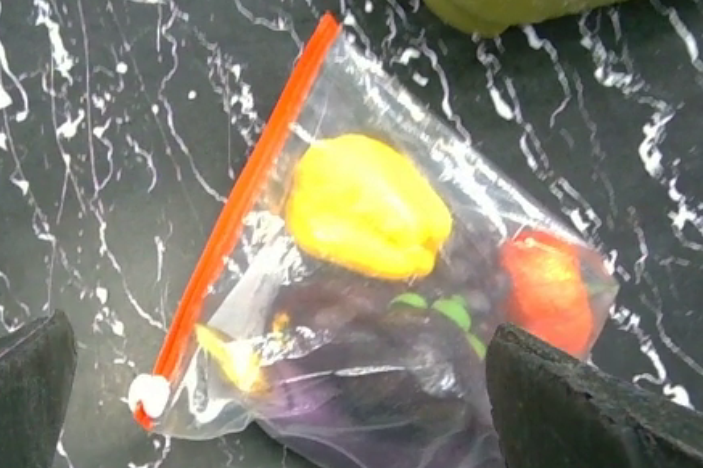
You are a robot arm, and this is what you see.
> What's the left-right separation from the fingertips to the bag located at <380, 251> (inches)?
2 right
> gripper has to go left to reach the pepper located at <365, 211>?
No
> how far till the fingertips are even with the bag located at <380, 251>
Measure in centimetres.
16
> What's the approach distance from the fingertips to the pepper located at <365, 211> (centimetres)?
18
